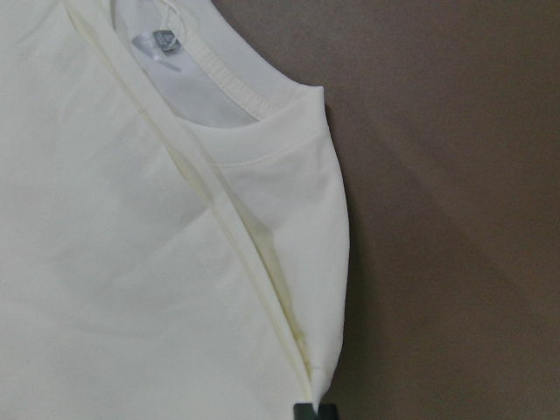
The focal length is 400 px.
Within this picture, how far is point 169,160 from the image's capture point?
0.234 metres

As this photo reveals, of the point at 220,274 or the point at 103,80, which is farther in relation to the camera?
the point at 103,80

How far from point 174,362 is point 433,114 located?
0.630ft

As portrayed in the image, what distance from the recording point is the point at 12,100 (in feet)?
0.854

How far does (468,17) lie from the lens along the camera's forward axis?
20.2cm

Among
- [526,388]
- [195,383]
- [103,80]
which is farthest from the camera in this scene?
[103,80]

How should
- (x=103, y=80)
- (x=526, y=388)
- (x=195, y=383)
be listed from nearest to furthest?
(x=526, y=388) < (x=195, y=383) < (x=103, y=80)

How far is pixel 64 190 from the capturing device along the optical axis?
0.252 m

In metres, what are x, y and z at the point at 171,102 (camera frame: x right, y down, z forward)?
(-0.064, -0.062, 0.236)

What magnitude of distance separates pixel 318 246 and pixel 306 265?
1.1 centimetres

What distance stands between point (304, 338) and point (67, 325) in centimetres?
15.5

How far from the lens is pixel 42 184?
0.256m

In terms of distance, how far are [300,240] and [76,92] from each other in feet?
0.555

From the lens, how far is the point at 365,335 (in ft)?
0.684

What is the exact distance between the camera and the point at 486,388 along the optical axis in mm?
195

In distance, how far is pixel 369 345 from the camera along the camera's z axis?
208 mm

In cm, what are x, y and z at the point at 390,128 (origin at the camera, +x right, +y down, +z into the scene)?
(5.7, -4.2, 20.9)

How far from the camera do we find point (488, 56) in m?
0.200

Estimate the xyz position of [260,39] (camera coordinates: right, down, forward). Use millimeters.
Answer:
(-12, -95, 226)

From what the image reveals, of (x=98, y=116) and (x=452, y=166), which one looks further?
(x=98, y=116)

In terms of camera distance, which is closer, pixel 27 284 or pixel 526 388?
pixel 526 388

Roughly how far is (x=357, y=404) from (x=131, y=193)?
17.2 cm

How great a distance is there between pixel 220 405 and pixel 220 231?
0.090m
